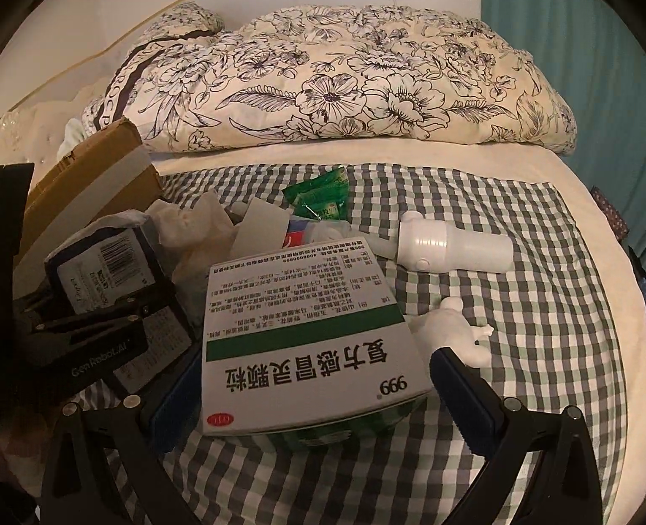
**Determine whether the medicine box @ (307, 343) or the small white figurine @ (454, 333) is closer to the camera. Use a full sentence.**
Weighing the medicine box @ (307, 343) against the small white figurine @ (454, 333) for camera distance, the nearer is the medicine box.

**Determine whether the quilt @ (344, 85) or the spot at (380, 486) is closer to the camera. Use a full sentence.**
Weighing the quilt @ (344, 85) against the spot at (380, 486) for camera distance, the nearer is the spot at (380, 486).

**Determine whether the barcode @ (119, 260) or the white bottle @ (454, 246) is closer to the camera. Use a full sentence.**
Weighing the barcode @ (119, 260) against the white bottle @ (454, 246) for camera distance, the nearer is the barcode.

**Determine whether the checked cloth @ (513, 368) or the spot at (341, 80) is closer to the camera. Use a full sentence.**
Weighing the checked cloth @ (513, 368) against the spot at (341, 80) for camera distance, the nearer is the checked cloth @ (513, 368).

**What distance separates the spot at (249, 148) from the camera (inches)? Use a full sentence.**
The camera is separated from the spot at (249, 148) by 15.9 in.

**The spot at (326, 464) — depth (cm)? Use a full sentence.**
Seen from the camera, the spot at (326, 464) lies at a depth of 12.0 cm.

